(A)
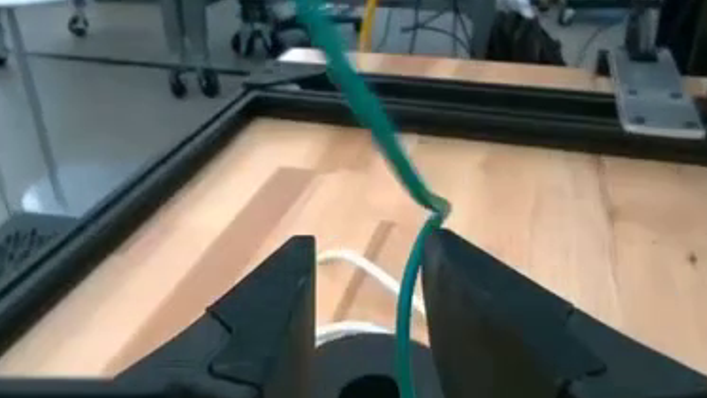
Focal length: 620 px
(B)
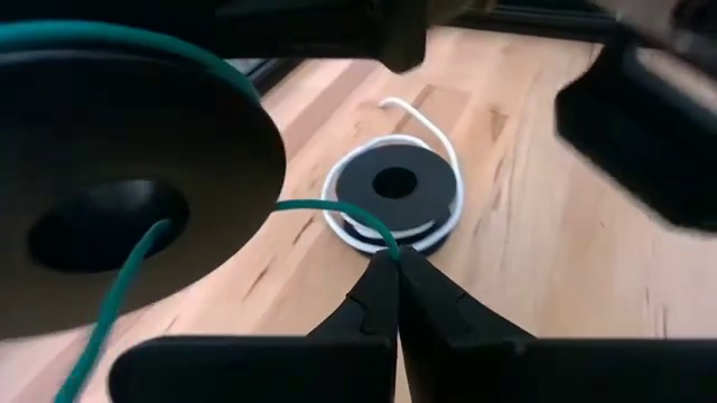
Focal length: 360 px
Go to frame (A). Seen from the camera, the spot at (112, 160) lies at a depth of 204.6 cm.
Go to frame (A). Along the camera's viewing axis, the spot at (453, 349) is 9.0 cm out.
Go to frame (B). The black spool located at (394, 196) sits 20.9 cm from the camera.
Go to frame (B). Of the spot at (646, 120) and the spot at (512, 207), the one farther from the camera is the spot at (512, 207).
